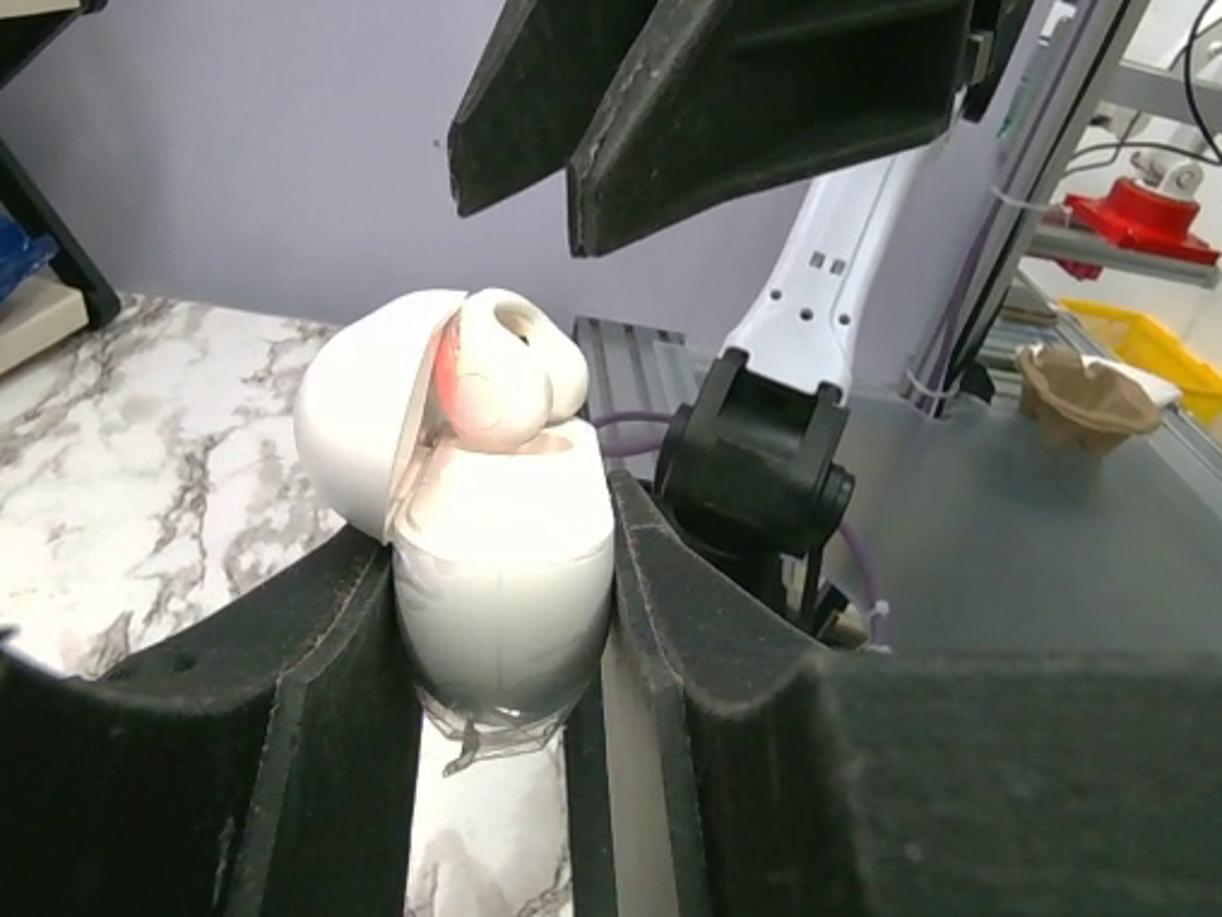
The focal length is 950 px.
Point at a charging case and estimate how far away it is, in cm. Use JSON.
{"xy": [496, 533], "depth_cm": 9.7}
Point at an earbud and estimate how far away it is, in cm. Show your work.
Position in the image: (508, 369)
Opposite edges: (464, 303), (540, 431)
Span in the image = sqrt((540 - 464)**2 + (431 - 303)**2) = 149 px
Physical span ~ 2.1 cm
Depth = focal length * physical span / span in the image = 950 * 2.1 / 149 = 13.4 cm
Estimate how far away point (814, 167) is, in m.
0.161
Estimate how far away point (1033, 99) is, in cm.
66.8
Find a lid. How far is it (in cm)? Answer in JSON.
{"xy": [359, 412], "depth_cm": 9.9}
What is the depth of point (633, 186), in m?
0.134
